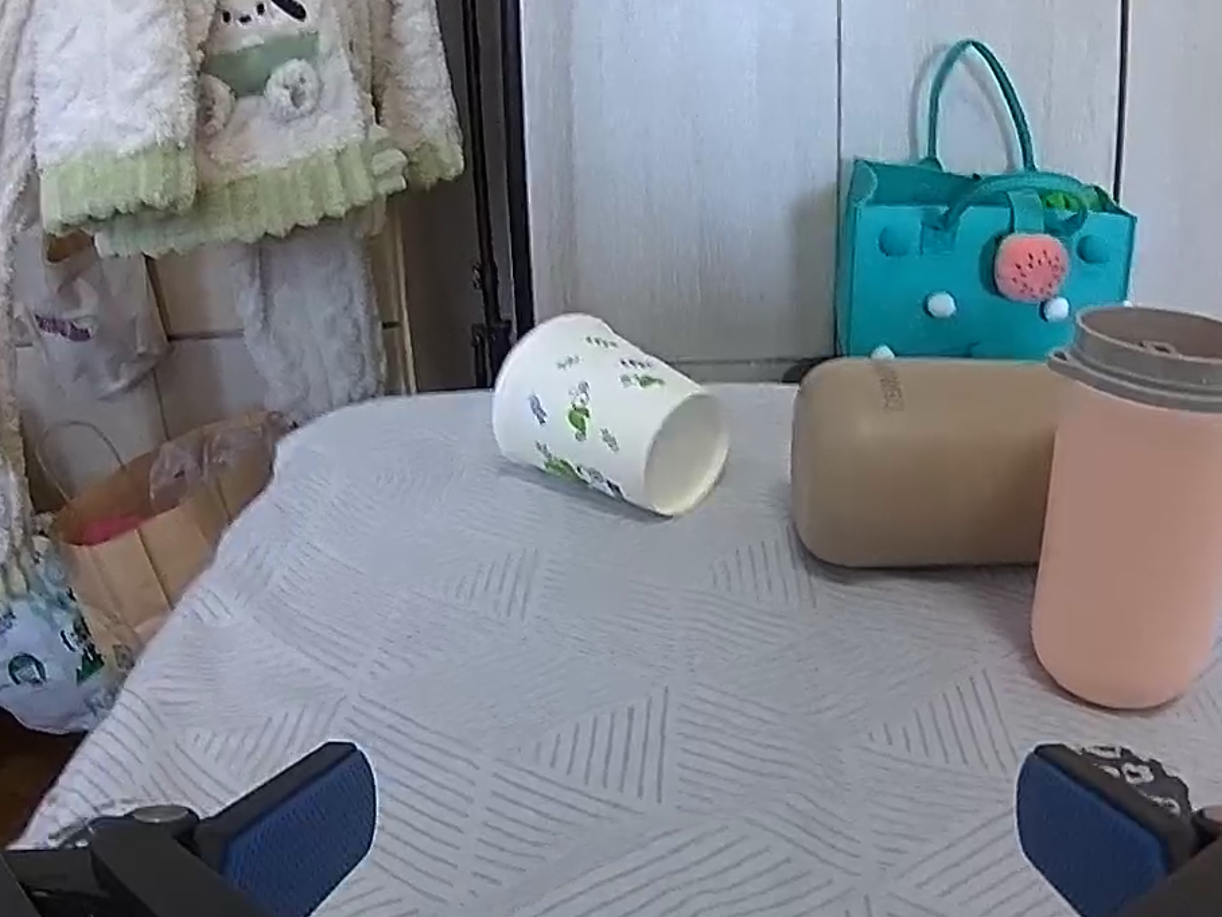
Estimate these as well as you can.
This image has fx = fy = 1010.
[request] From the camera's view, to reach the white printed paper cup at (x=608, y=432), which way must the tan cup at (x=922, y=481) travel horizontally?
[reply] Left
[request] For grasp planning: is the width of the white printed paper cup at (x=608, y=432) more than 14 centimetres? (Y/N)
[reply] N
